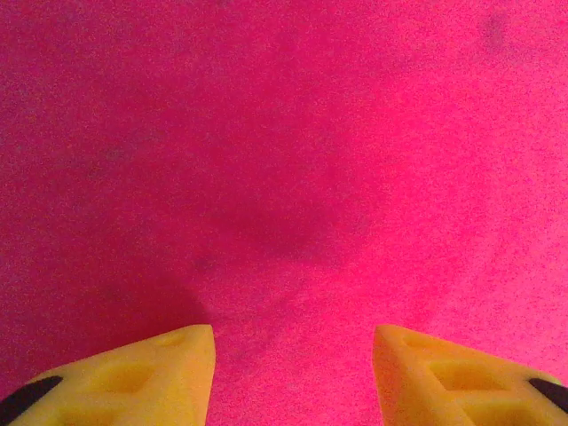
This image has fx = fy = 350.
> What distance separates pixel (90, 237) from the camera? In cm, please. Round it.
8
> How far does pixel (23, 84) lie from the point of view of this shot? In cm, please. Round it.
6
> Find the distance between pixel (193, 154) and the camera. In cm, please. Round it.
8
> Could you work out the distance between pixel (69, 236) and pixel (23, 84)? In cm, please. Round it.
3
> camera to pixel (62, 208) longer than camera to pixel (426, 156)?
No
